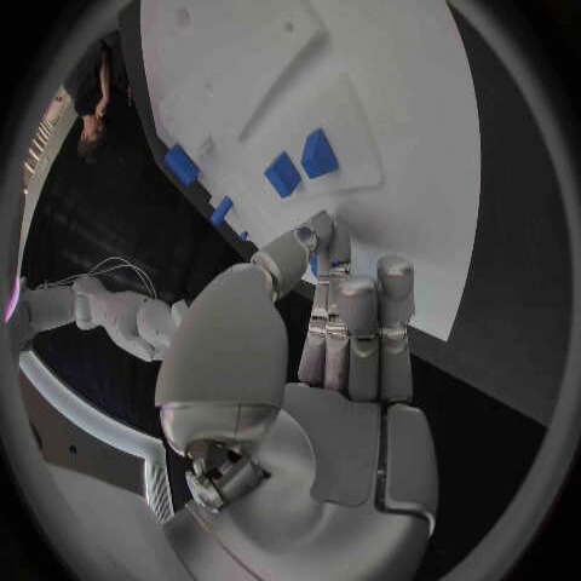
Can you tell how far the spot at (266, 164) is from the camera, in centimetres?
12.3 centimetres
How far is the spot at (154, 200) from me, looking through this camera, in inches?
18.0 inches
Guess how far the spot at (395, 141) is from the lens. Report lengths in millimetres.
58 millimetres
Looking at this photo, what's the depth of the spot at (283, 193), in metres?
0.107 metres
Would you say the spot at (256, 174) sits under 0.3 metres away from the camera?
yep
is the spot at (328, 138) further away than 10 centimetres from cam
nope
